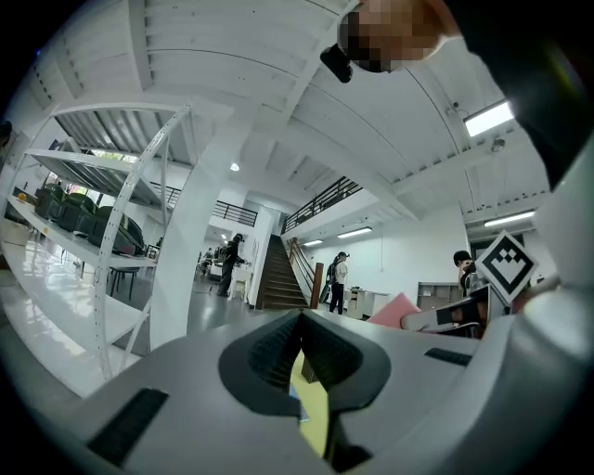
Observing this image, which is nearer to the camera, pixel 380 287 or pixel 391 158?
pixel 391 158

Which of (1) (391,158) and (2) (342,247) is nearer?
(1) (391,158)

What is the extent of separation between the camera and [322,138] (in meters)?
1.51

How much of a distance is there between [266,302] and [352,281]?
7.917 ft

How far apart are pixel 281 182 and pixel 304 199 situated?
61.14 inches

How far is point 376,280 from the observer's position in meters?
3.17

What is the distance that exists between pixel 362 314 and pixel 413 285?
4.340 feet

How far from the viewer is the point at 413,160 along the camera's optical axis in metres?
1.49

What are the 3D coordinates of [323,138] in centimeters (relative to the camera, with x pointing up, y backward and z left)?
(125.9, -151.5, -29.9)

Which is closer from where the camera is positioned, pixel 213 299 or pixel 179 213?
pixel 179 213

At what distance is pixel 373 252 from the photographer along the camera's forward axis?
3449 mm

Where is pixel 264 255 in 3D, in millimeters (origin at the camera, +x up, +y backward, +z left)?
(-328, -2885, 736)

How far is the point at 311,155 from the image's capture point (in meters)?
1.62

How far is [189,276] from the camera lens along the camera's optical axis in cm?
88.1

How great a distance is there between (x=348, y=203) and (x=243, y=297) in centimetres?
324.5

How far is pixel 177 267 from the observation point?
746 mm

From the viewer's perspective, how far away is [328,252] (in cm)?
503.5
